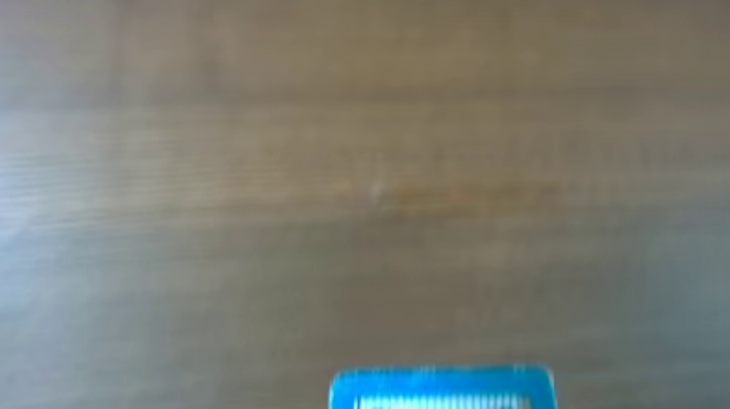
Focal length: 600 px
Q1. From the camera, how far is the spot at pixel (x=616, y=210)?
A1. approx. 0.275 m

Q2. Straight-line distance, the spot at pixel (x=654, y=387) to the spot at pixel (x=616, y=210)?
A2. approx. 0.088 m

Q3. how far is it the spot at pixel (x=369, y=291) to the spot at pixel (x=334, y=113)
A3. approx. 0.079 m

Q4. distance camera the spot at pixel (x=445, y=63)
A4. approx. 0.278 m

Q5. the depth at the spot at pixel (x=654, y=387)?
A5. approx. 0.266 m

Q6. Can you tell how far the spot at pixel (x=567, y=4) is from the camera?
A6. approx. 0.287 m

Q7. does the camera sit more than 0.55 m from the spot at pixel (x=369, y=291)
Answer yes or no.
A7. no

Q8. What's the distance from my viewpoint to the spot at pixel (x=558, y=100)?
A8. approx. 0.280 m

